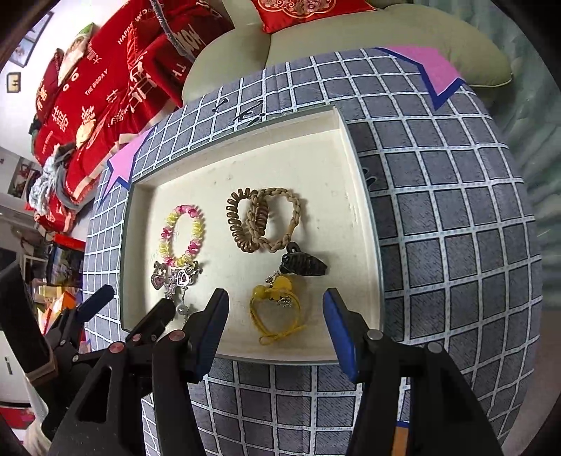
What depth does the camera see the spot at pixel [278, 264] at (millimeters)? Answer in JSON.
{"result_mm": 184}

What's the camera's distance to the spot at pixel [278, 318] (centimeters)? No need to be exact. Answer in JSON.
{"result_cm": 18}

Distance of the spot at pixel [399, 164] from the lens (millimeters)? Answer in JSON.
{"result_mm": 166}

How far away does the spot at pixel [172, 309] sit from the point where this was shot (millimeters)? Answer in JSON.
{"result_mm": 150}

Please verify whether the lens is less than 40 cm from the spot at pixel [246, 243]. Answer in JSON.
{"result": true}

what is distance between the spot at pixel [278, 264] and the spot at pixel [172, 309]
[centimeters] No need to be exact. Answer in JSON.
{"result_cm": 10}

